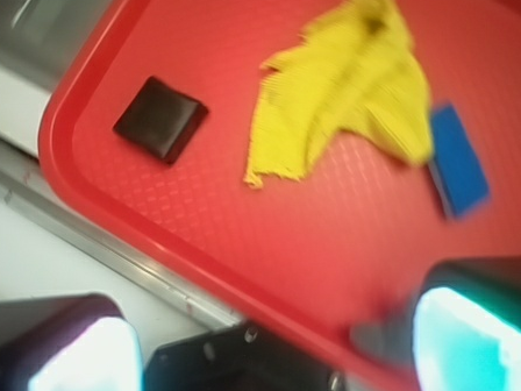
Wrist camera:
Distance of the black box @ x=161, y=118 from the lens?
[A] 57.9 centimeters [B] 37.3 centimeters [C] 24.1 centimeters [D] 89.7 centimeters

C

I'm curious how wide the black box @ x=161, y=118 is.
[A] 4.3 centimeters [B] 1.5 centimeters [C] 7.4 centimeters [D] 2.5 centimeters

A

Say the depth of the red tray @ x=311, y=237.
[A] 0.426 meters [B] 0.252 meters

B

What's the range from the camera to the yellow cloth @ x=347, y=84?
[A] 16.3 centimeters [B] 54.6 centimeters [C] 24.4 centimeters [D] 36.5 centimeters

C

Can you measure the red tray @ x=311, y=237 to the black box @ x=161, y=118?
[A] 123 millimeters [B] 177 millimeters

A

